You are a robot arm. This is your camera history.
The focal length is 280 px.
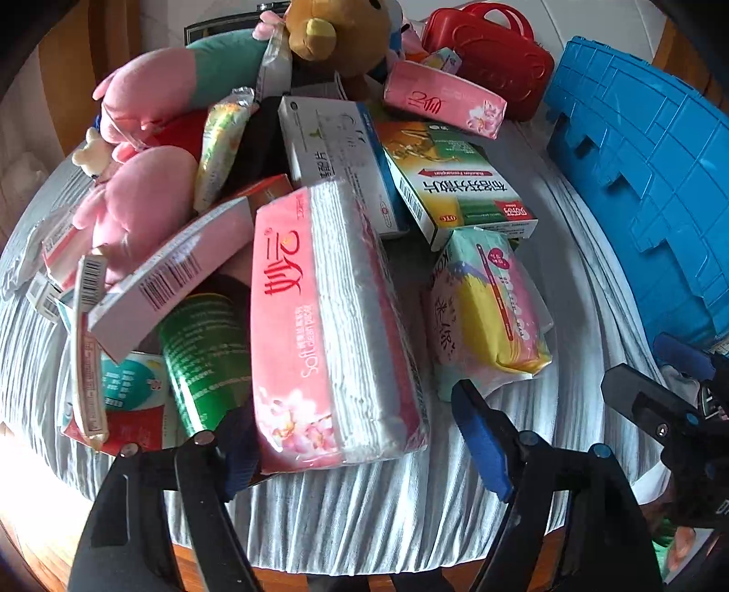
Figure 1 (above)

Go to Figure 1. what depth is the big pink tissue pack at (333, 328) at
It's 8.7 centimetres away.
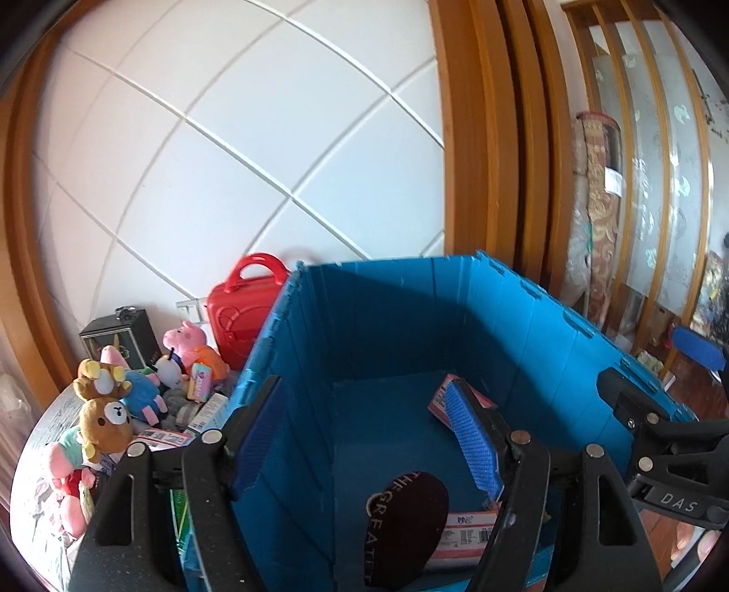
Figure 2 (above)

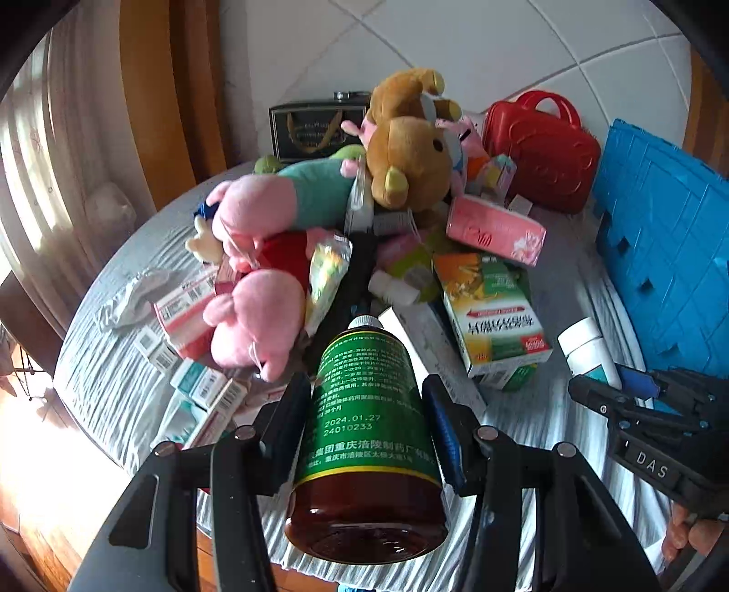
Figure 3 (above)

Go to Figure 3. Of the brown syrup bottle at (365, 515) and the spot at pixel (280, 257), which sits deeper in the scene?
The spot at pixel (280, 257) sits farther back.
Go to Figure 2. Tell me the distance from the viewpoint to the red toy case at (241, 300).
Maybe 62.2 centimetres.
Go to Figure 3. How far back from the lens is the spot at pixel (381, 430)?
I'd say 7.8 centimetres.
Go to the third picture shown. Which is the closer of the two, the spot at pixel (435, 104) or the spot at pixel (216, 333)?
That would be the spot at pixel (216, 333).
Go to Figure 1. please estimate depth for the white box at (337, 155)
16.4 centimetres from the camera.
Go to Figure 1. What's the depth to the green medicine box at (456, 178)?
Roughly 16.8 centimetres from the viewpoint.
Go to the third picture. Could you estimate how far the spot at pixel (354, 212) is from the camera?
Roughly 26.2 centimetres from the viewpoint.
